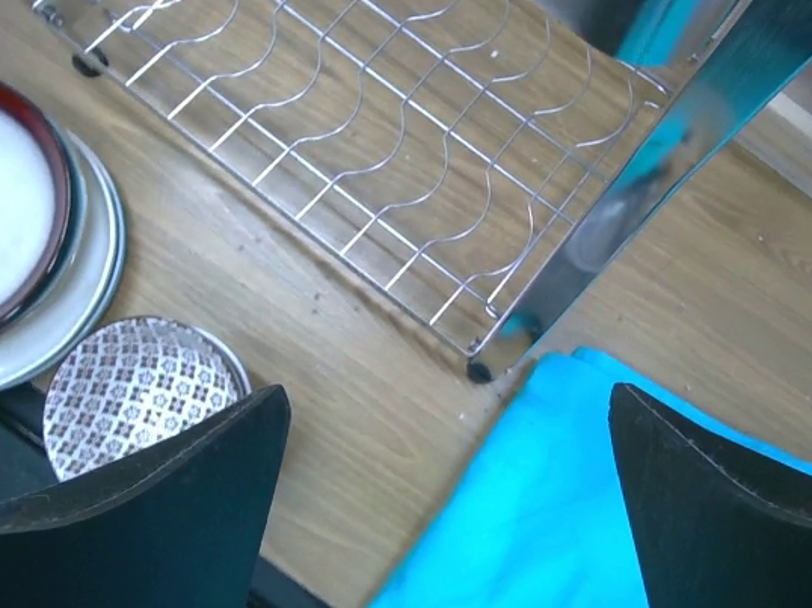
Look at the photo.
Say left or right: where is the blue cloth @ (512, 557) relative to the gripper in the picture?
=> right
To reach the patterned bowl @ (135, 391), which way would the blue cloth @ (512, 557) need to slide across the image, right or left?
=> left
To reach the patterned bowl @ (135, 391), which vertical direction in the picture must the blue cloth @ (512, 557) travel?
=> up
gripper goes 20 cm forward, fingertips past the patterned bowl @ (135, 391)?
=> yes
